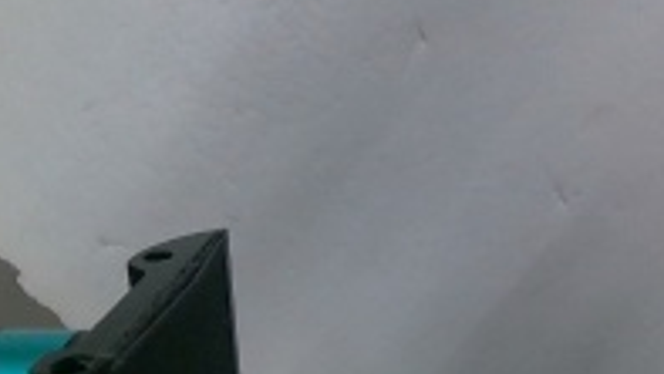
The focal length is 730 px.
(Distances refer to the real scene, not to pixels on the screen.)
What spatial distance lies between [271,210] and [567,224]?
6.3 centimetres

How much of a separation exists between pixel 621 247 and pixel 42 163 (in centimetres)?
13.0

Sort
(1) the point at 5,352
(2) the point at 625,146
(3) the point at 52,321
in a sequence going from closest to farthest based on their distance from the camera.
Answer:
(1) the point at 5,352
(2) the point at 625,146
(3) the point at 52,321

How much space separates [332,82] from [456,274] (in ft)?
0.16

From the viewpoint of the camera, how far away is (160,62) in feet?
0.55

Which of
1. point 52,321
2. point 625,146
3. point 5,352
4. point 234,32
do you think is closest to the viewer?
point 5,352

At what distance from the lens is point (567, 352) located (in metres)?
0.14

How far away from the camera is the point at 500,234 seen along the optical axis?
14.7 centimetres

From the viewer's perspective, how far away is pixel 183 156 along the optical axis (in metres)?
0.17

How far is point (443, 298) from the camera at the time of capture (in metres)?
0.15

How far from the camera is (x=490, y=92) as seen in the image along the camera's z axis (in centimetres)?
14.7

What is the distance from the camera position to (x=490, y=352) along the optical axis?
14.9 centimetres

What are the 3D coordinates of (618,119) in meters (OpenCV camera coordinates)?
(0.056, -0.013, 0.139)

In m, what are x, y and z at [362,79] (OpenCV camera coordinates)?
(0.007, -0.022, 0.154)

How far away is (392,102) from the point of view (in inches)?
5.99

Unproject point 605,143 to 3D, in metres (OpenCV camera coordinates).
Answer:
(0.054, -0.009, 0.140)

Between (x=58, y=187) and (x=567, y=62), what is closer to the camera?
(x=567, y=62)

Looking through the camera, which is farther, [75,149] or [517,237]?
[75,149]

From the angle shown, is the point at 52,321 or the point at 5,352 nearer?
the point at 5,352

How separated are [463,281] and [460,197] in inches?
0.69

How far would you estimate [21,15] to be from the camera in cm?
17.5

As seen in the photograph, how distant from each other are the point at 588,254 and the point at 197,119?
0.09m

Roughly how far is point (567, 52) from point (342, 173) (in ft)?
0.17
